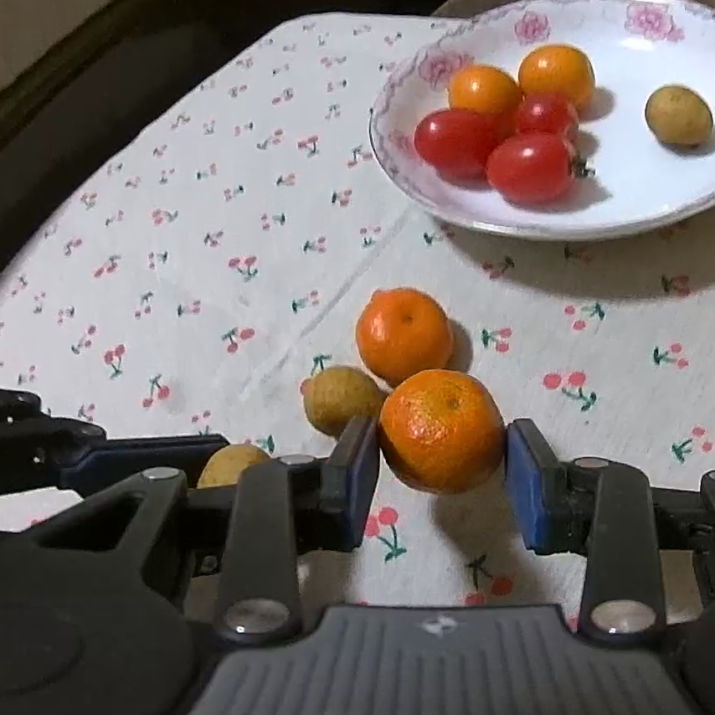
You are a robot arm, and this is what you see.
Between saying the white floral plate seen at (644, 43) is on the photo's right and saying it is on the photo's left, which is the mistake, the first or the second?

the second

Wedging a spacer between the tomato seen at (454, 141) and the small tan fruit seen at (337, 394), should it be placed just right or left of the tomato seen at (454, 141) in the image?

left

With y measured downward from the top of the image, whose center has the lower y number, the tomato seen at (454, 141) or the mandarin seen at (444, 439)?

the tomato

If you're looking at the tomato seen at (454, 141) in the image and want to look at the small tan fruit seen at (337, 394) next, which way do you shift your gaze, right or left?

left

Pushing it toward the image centre, which direction does the white floral plate seen at (644, 43) go: left or right?

left

